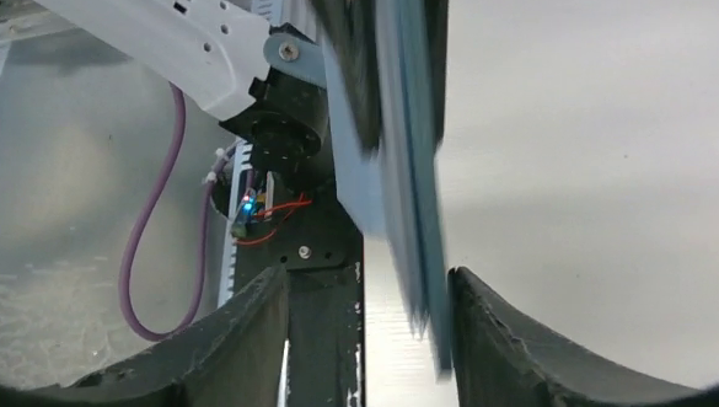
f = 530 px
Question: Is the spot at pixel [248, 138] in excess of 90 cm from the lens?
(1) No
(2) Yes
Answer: (1)

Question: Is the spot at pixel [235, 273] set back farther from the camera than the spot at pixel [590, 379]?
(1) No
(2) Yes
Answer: (2)

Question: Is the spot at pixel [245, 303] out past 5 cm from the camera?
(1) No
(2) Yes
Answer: (2)

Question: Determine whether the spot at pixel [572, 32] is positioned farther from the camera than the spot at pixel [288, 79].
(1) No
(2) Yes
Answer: (2)

